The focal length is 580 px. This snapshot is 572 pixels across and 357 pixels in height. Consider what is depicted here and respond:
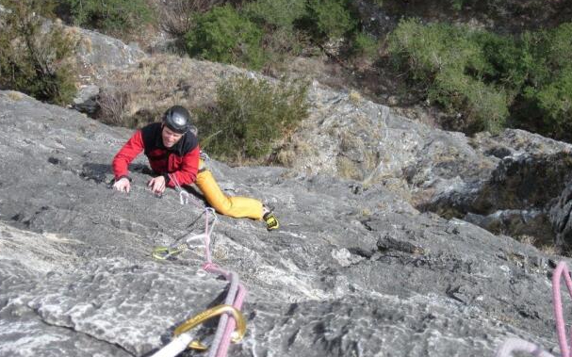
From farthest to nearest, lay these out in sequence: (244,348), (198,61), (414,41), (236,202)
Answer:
(414,41), (198,61), (236,202), (244,348)

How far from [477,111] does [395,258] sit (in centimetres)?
1546

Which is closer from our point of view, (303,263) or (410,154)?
(303,263)

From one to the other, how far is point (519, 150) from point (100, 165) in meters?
10.2

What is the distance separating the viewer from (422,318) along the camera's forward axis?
2.03 m

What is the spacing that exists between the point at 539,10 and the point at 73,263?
2377 centimetres

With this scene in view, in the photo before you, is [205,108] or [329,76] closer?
[205,108]

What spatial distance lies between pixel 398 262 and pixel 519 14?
21.4 m

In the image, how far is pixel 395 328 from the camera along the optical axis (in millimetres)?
1956

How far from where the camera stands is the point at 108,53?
630 inches

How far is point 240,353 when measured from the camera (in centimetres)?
188

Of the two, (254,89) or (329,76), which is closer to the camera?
(254,89)

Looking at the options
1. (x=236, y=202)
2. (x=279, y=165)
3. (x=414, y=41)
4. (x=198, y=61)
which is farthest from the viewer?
(x=414, y=41)

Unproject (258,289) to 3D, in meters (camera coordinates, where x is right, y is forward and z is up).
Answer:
(-0.14, 2.96, -0.57)

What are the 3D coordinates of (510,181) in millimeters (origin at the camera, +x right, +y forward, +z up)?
(3744, 9671, -47)

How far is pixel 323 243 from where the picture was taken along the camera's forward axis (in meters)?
4.73

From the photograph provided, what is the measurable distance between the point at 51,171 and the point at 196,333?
11.1 feet

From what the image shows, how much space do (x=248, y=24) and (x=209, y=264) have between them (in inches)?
756

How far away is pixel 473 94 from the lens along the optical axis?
62.3 feet

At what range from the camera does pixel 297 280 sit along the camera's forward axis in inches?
148

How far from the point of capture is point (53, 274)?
2359 millimetres

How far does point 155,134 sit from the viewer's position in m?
4.78

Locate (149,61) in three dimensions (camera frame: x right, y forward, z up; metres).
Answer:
(-3.70, 15.71, 3.17)
